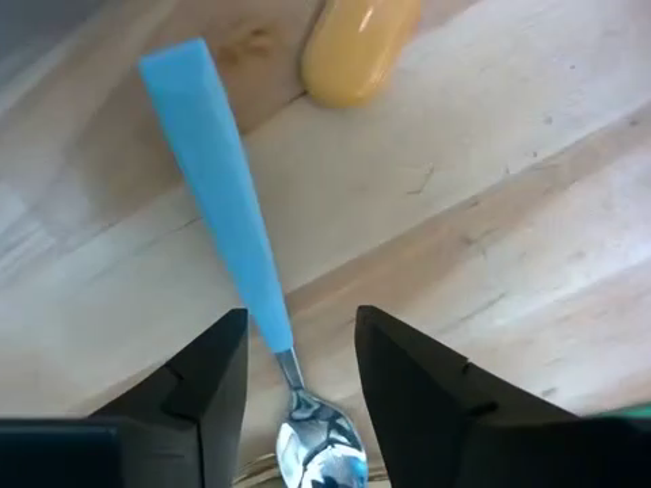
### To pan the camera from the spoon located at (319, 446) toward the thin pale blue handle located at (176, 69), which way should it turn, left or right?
Left

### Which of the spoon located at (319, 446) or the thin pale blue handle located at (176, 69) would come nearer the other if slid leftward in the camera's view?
The spoon

